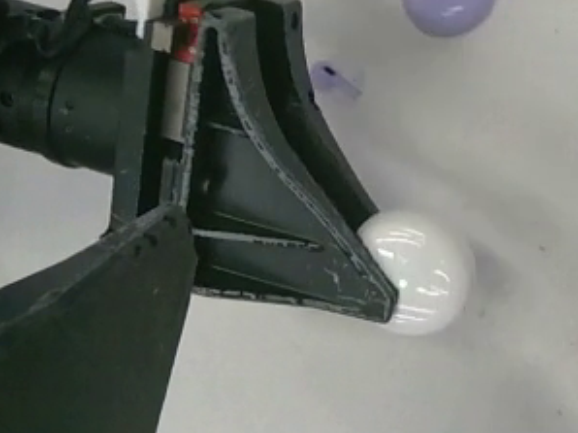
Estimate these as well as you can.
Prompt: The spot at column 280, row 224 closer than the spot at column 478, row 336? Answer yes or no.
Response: yes

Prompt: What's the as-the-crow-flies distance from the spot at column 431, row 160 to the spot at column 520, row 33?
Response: 0.081 m

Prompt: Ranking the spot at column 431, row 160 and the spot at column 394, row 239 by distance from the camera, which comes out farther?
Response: the spot at column 431, row 160

